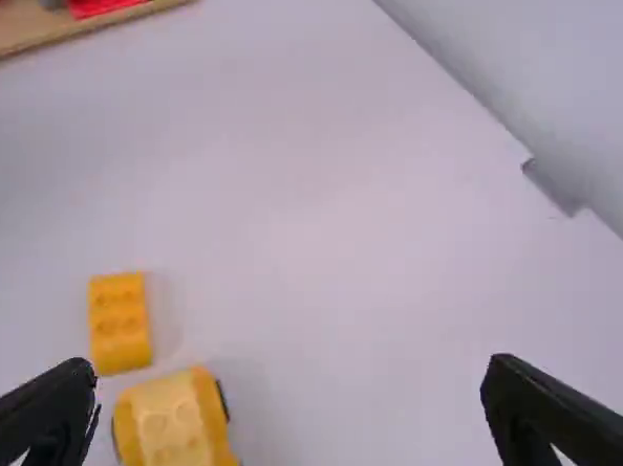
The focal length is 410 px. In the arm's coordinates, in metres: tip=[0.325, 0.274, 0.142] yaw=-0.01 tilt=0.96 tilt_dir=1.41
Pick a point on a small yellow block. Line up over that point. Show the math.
Small yellow block: at (121, 324)
Where the gripper would land: (232, 421)
Offset right in the image ≈ -0.071 m
Offset up in the image ≈ 0.050 m
Image right, in the arm's axes = (cos(yaw), sin(yaw)) = (cos(-0.01), sin(-0.01)) = (1.000, -0.010)
Image up, in the arm's axes = (-sin(yaw), cos(yaw)) = (0.010, 1.000)
Move = offset right · image right + offset up · image up = -0.071 · (1.000, -0.010) + 0.050 · (0.010, 1.000) = (-0.070, 0.051) m
Target = tip + move = (0.325, 0.274) + (-0.070, 0.051) = (0.255, 0.325) m
Length of the move = √((-0.070)² + 0.051²) = 0.087 m
Already lined up (within 0.02 m)? 0.087 ≥ 0.02, so no
